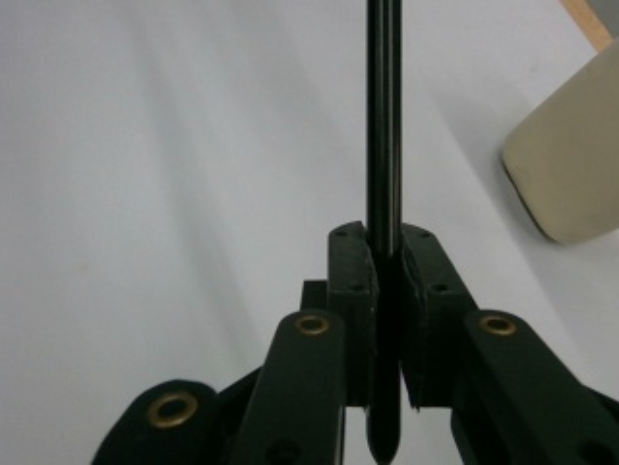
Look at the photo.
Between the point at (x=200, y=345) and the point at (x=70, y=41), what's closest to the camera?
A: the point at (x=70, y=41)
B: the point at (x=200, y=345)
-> B
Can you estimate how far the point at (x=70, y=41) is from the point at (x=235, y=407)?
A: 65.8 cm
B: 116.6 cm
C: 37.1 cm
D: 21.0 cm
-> D
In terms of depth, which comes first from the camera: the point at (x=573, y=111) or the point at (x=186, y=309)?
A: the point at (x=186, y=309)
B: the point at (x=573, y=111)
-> A
